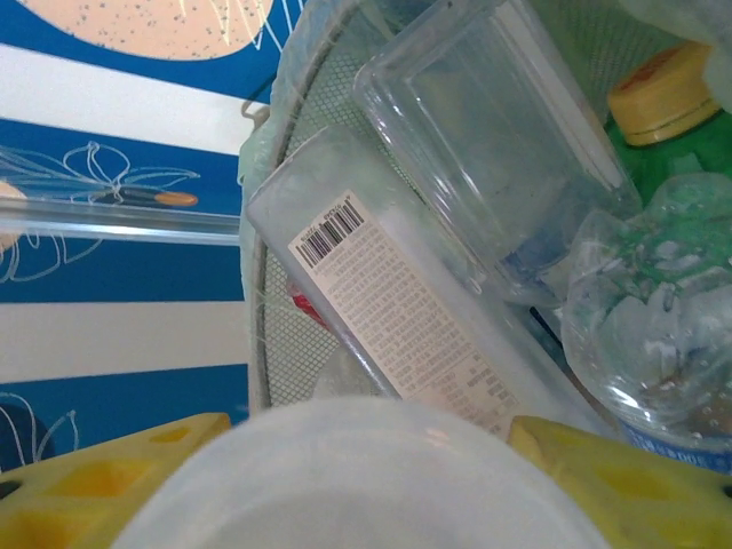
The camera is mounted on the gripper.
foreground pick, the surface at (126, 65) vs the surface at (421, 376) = surface at (421, 376)
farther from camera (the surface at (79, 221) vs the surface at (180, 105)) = surface at (79, 221)
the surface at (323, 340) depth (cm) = 29.3
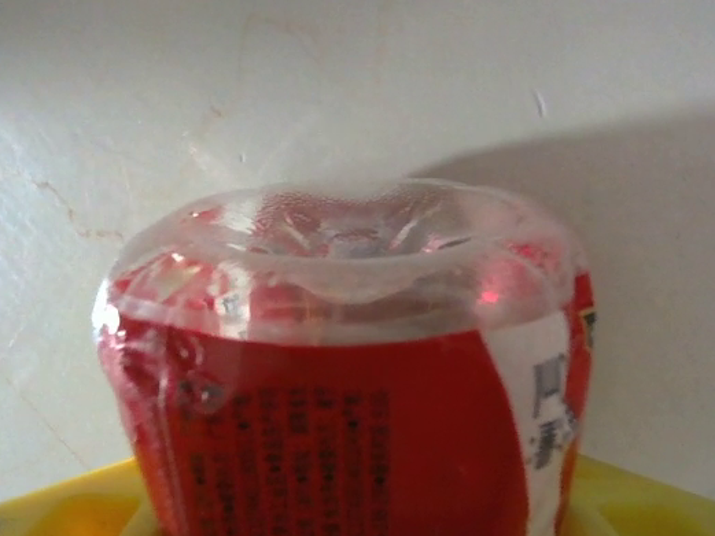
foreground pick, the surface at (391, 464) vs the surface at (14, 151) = surface at (391, 464)
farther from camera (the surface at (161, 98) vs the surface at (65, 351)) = surface at (65, 351)
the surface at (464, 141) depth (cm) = 9.5
